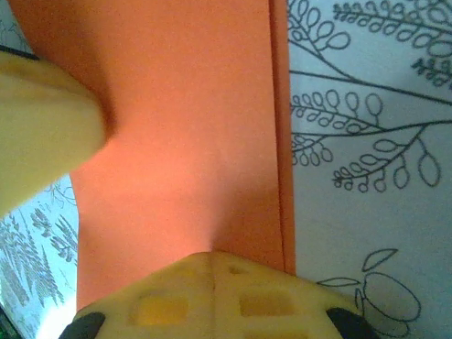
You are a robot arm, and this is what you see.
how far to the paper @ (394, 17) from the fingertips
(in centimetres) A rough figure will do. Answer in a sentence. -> The distance separating the paper @ (394, 17) from the fingertips is 7 centimetres.
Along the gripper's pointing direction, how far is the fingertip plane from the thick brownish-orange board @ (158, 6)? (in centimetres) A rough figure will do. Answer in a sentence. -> The thick brownish-orange board @ (158, 6) lies ahead of the gripper tips, along the gripper axis, by 1 centimetre.
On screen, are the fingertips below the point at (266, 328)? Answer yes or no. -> No.
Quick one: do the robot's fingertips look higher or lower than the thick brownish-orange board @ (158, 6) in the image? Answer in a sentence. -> The robot's fingertips are lower in the image.
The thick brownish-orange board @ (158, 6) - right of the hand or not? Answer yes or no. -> no
